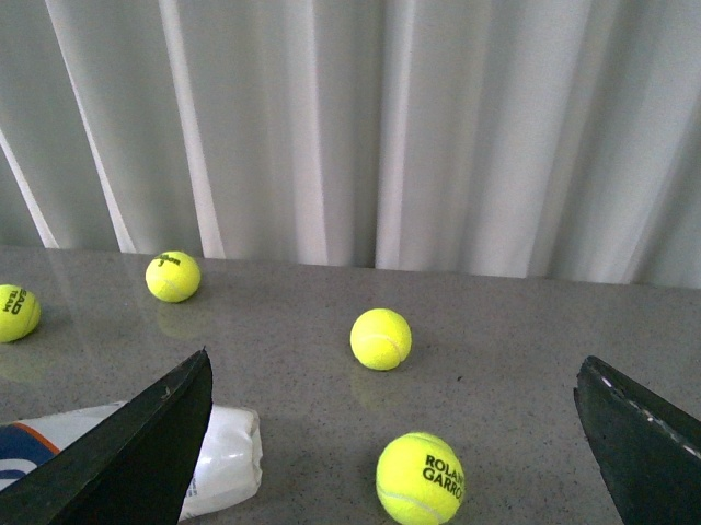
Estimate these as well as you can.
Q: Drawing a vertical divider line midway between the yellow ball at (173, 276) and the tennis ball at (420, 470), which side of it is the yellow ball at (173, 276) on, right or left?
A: left
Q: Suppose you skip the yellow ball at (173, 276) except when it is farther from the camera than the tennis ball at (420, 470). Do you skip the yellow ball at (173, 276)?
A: no
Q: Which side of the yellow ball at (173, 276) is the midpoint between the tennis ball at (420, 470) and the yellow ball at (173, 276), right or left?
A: right
